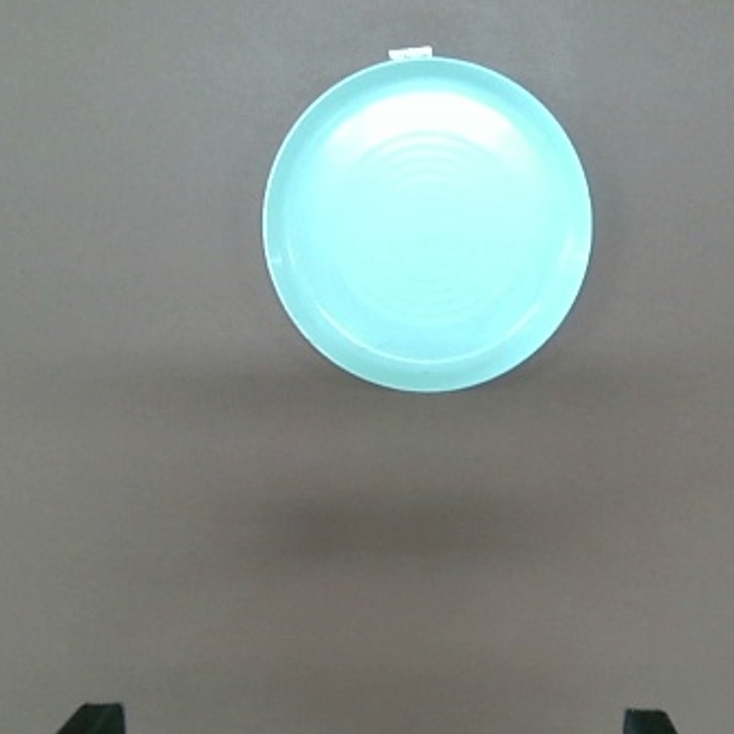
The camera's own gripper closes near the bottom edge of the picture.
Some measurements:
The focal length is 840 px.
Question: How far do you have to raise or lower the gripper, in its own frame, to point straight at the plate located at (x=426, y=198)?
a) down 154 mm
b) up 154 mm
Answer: b

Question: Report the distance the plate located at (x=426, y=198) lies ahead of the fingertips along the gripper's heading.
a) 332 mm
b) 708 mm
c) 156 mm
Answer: a

